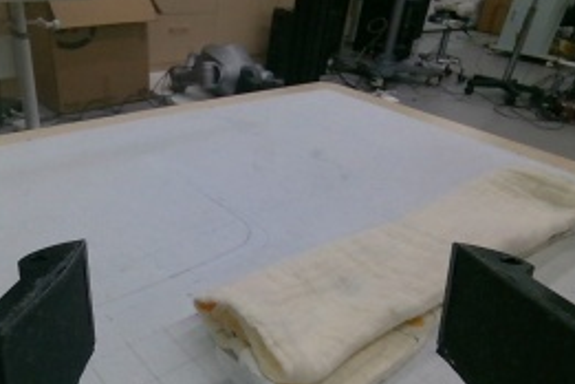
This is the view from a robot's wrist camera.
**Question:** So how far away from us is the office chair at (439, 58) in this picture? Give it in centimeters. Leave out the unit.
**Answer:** 375.3

